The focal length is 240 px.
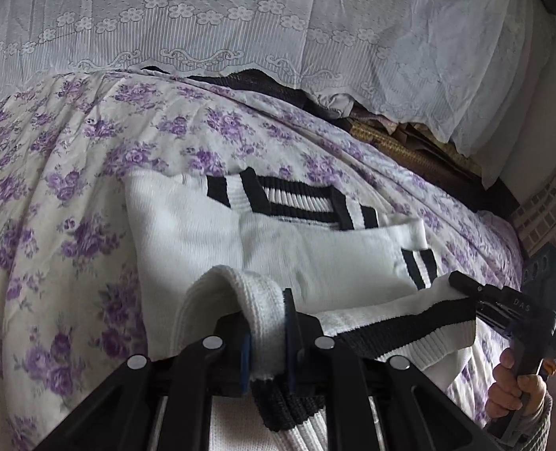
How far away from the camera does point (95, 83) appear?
274mm

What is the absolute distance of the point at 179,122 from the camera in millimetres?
283

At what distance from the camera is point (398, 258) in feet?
0.937

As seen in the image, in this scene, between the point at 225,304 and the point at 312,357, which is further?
the point at 225,304

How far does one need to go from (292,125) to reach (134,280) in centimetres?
34.4

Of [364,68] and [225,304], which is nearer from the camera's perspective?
[225,304]

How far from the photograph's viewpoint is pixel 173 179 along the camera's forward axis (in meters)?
0.207

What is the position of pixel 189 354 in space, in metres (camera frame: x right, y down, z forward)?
(-0.029, 0.043, 0.070)

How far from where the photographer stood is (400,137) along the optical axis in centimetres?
61.0

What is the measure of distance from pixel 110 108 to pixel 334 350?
374 millimetres

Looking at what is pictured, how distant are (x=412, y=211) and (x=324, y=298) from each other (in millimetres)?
269

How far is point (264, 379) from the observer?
0.306ft

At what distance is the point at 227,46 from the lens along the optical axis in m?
0.402

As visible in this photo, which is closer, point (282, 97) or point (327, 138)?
point (327, 138)

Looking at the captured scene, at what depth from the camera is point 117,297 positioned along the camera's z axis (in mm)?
134

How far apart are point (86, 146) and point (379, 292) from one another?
1.209ft

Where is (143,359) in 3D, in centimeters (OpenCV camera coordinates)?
(-4.5, 4.5, 6.4)

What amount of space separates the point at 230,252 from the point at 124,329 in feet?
0.337

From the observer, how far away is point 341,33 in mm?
395

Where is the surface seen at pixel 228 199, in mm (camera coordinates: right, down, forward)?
(-49, -26, 239)

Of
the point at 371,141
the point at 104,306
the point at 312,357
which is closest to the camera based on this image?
the point at 312,357

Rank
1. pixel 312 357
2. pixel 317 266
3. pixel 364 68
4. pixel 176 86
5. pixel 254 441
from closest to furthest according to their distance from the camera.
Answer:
pixel 312 357, pixel 254 441, pixel 317 266, pixel 176 86, pixel 364 68

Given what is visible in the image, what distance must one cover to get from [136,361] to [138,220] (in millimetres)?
124
